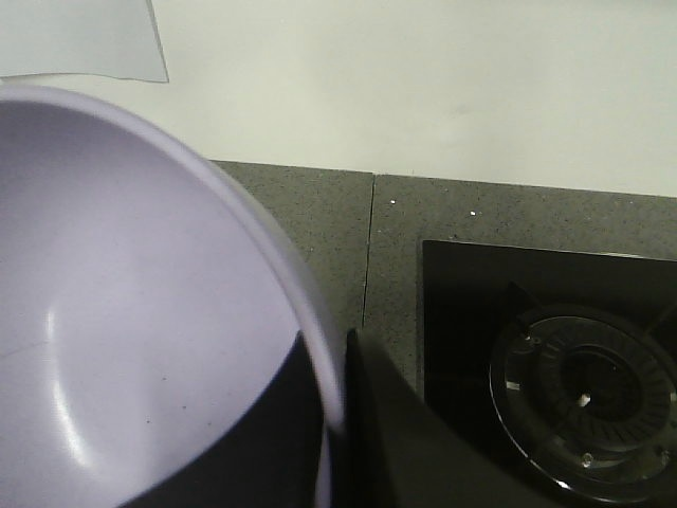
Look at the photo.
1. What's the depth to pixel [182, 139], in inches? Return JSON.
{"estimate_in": 25.6}
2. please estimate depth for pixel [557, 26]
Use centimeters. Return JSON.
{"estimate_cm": 49.8}
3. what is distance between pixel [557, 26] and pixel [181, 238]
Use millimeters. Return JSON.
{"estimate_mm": 471}
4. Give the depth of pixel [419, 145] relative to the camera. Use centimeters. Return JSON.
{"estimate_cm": 62.7}
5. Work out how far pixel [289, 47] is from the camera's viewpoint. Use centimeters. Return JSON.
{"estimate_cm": 54.5}
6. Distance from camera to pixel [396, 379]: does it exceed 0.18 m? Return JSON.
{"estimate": false}
